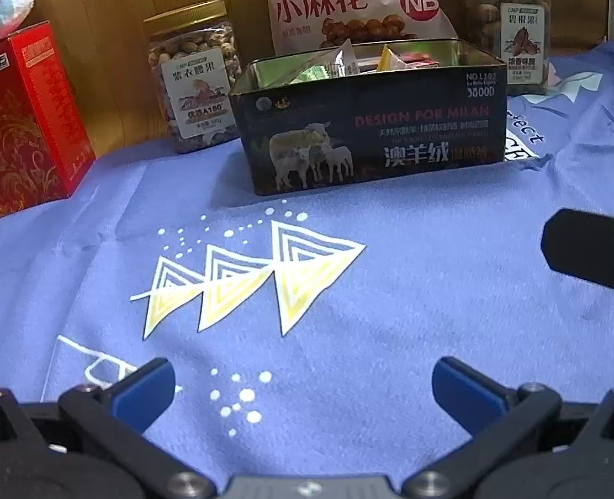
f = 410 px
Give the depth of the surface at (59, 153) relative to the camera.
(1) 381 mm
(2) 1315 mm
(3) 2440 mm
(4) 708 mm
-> 1
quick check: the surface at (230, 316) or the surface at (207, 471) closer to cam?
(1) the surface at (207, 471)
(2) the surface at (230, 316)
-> 1
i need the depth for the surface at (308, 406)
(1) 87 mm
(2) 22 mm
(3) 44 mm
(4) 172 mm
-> 4
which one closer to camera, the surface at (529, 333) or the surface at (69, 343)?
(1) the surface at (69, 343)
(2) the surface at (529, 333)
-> 2
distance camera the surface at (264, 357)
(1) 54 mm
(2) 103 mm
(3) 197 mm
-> 3
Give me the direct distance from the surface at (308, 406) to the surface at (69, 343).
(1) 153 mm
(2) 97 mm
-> 1
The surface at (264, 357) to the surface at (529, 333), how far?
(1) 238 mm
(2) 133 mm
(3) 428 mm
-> 2
